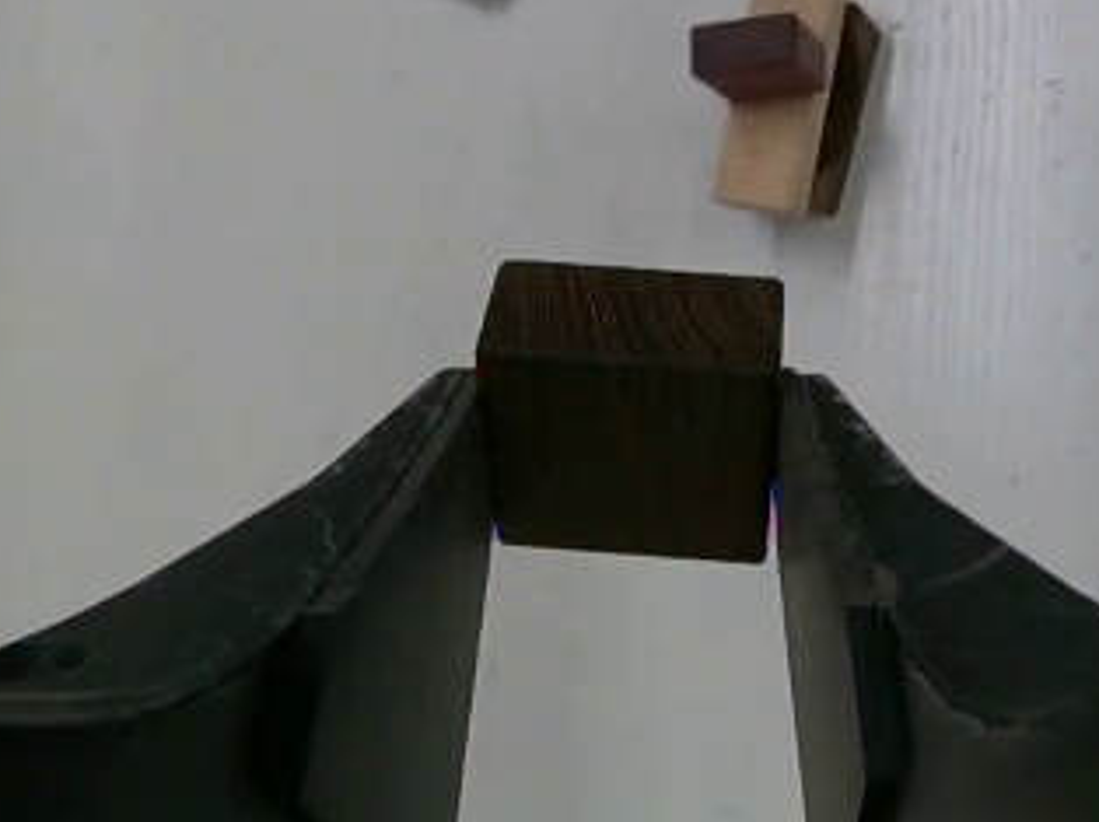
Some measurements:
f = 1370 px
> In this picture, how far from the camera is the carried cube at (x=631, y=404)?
~13.5 cm.
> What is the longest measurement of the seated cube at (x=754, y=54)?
~3.6 cm.
